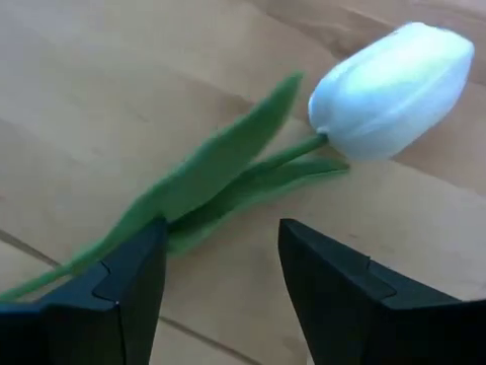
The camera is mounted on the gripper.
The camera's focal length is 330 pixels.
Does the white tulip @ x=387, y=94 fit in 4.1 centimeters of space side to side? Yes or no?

yes

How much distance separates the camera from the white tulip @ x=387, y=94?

~8.8 centimeters

